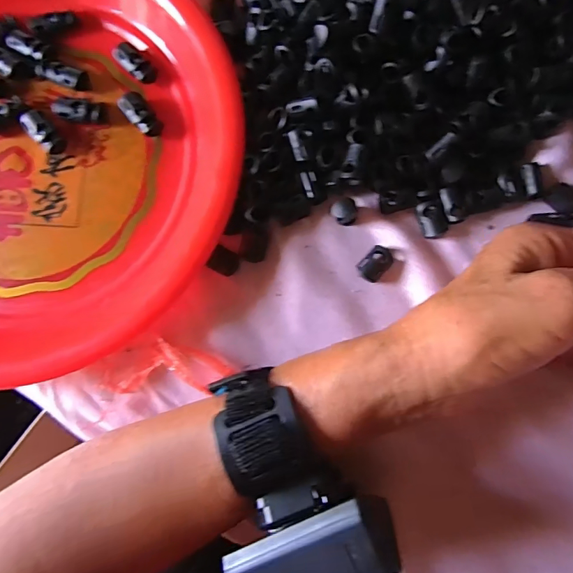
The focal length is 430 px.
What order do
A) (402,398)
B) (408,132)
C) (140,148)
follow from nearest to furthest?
(402,398)
(408,132)
(140,148)

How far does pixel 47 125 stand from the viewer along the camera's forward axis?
26.4 cm

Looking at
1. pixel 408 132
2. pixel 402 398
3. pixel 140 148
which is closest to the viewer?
pixel 402 398

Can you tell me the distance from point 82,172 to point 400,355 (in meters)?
0.215

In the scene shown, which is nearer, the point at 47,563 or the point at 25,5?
the point at 47,563

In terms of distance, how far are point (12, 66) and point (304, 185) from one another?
0.635ft

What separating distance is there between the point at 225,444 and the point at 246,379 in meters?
0.027

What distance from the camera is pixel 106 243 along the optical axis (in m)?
0.264

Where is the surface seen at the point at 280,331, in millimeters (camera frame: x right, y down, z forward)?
(-3, 25, 246)

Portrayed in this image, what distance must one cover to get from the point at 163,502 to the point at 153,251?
0.131 metres

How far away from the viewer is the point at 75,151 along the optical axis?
267mm

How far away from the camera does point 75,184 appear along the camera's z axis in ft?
0.870

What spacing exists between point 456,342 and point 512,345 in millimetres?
20

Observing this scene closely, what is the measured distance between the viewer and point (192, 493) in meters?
0.188

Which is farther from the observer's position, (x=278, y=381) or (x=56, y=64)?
(x=56, y=64)

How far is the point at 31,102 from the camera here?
0.272 m

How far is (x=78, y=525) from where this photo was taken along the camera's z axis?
190 mm

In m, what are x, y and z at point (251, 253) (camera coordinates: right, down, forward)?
(-0.019, -0.019, 0.251)

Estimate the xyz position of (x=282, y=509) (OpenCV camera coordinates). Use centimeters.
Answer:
(-0.1, 9.5, 18.8)

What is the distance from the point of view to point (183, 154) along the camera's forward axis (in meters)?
0.263

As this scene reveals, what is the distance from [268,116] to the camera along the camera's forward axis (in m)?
0.242

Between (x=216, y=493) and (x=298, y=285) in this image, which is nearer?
(x=216, y=493)

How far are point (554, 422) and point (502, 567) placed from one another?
3.01 inches
